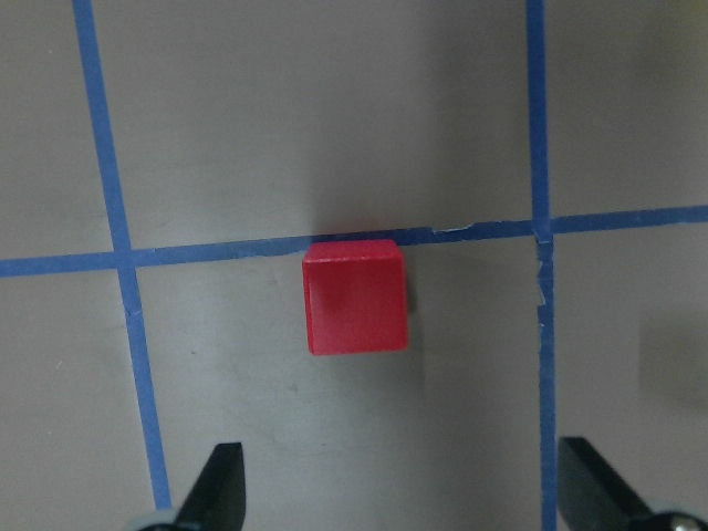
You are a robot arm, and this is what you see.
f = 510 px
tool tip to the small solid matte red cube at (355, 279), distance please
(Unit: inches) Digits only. 4
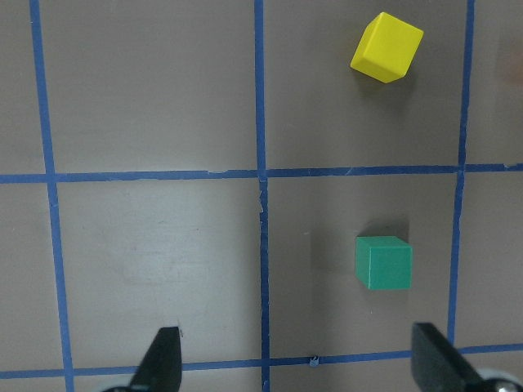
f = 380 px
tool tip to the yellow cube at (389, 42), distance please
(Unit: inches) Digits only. 13
